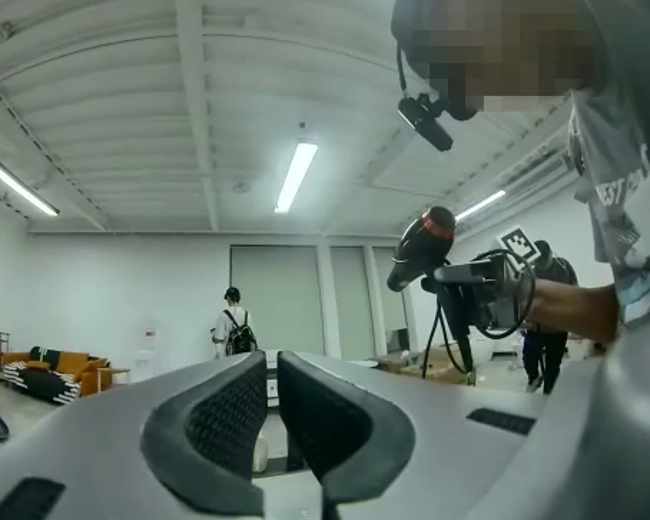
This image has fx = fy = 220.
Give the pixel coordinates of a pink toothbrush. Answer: not found
How far are the point at (x=261, y=231) and the point at (x=105, y=264) from each other (centimetres)? Round it. Write numbers in words. Answer: two hundred sixty-five centimetres
distance from camera to the point at (x=201, y=72) (centimetres)? Round it. Write numbers in words. Answer: ninety-eight centimetres
85 centimetres: is the dryer @ (x=423, y=245) farther than that from the camera? Reply YES or NO. Answer: NO
